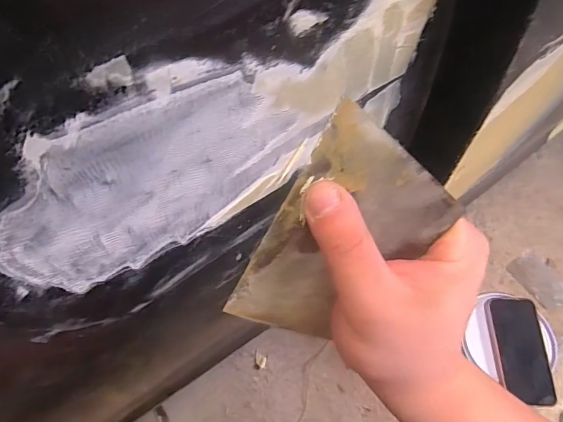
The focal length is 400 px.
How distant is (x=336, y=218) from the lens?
0.17m

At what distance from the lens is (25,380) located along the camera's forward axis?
166mm

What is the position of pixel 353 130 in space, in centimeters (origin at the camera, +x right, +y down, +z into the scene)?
(2.8, -3.2, 15.6)

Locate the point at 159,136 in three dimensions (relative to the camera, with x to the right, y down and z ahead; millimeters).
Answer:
(-34, -21, 110)

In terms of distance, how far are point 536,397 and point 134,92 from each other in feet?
2.35

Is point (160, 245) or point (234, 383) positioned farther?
point (234, 383)

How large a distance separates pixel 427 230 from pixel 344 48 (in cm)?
9.5

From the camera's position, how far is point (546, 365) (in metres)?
0.61

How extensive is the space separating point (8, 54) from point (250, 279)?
158 mm

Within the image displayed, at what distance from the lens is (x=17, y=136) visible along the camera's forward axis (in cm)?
8.7

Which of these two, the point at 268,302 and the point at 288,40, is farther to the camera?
the point at 268,302

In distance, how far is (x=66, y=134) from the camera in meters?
0.09

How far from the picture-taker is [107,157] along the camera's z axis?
0.345 ft

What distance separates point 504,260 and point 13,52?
1003 millimetres

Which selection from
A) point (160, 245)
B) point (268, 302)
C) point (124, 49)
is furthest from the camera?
point (268, 302)

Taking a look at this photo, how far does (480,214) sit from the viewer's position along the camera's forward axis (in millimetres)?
951

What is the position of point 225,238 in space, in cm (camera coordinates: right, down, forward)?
(-2.4, 1.2, 17.1)

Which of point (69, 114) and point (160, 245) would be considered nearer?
point (69, 114)

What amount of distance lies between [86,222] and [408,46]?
0.422 feet

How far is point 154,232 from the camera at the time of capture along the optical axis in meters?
0.14

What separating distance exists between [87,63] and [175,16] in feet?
0.07

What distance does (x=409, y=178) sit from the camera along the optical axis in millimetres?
167

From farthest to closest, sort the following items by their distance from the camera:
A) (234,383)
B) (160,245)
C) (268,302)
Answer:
1. (234,383)
2. (268,302)
3. (160,245)
